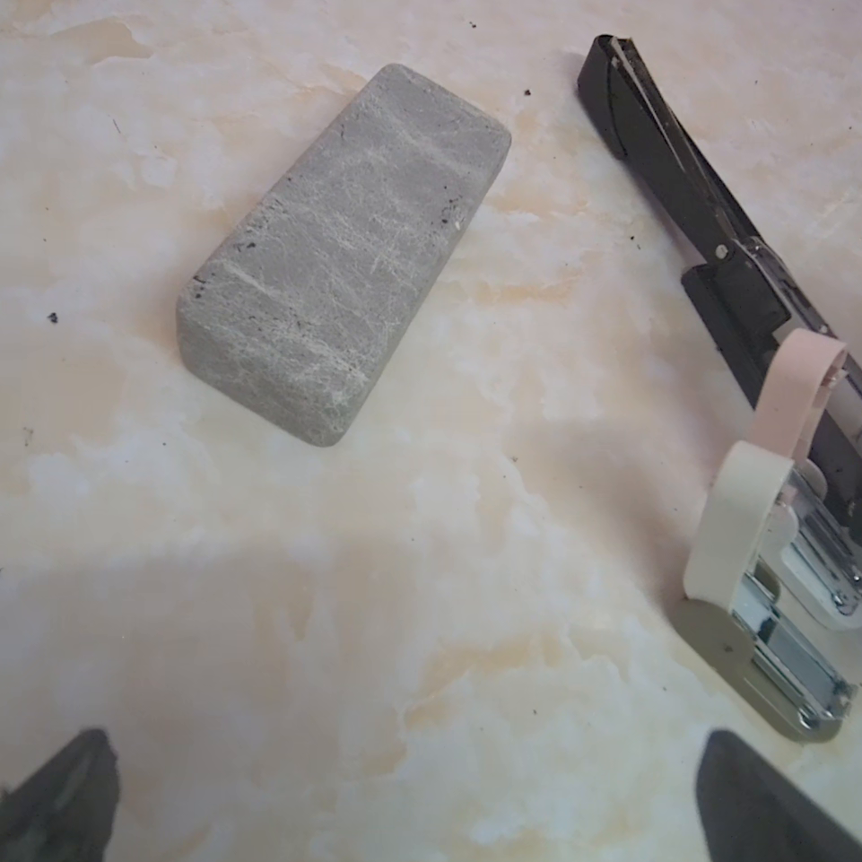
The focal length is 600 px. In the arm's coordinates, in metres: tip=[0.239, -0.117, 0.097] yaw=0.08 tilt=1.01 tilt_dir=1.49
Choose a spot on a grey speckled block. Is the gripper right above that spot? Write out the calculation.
Grey speckled block: pixel (345, 256)
Spot straight below the gripper: (316, 779)
Gap right in the picture ≈ -0.004 m
Gap up in the picture ≈ 0.150 m
Picture right, in the arm's axes = (cos(yaw), sin(yaw)) = (cos(0.08), sin(0.08)) = (0.997, 0.080)
Picture up, in the arm's axes = (-sin(yaw), cos(yaw)) = (-0.080, 0.997)
Move = gap right × picture right + gap up × picture up = -0.004 × (0.997, 0.080) + 0.150 × (-0.080, 0.997) = (-0.016, 0.149) m
Goal = tip + move = (0.239, -0.117) + (-0.016, 0.149) = (0.223, 0.032) m
Distance to move = √((-0.016)² + 0.149²) = 0.150 m
Lined up (within 0.02 m)? 0.150 ≥ 0.02, so no
